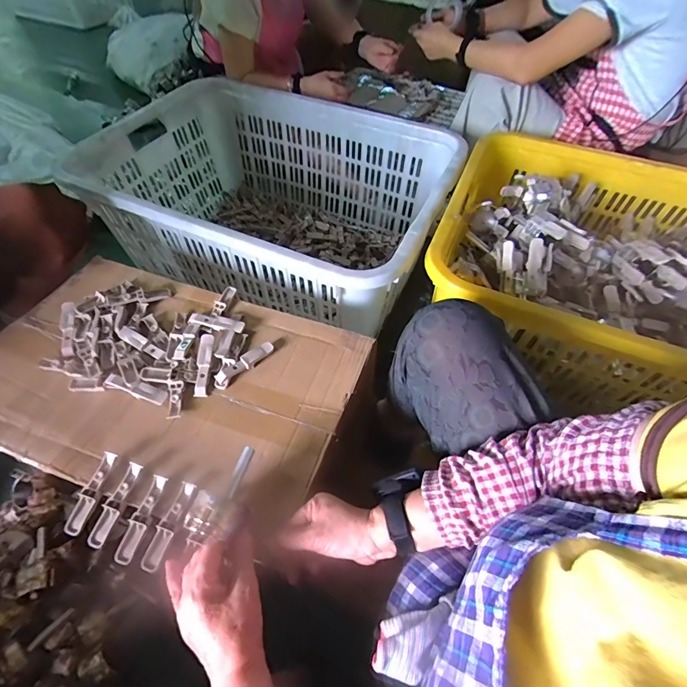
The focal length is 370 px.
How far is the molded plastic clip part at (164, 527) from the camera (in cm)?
45.5
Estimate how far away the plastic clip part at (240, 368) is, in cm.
58.8
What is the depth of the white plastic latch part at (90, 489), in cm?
47.6
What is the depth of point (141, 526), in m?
0.450
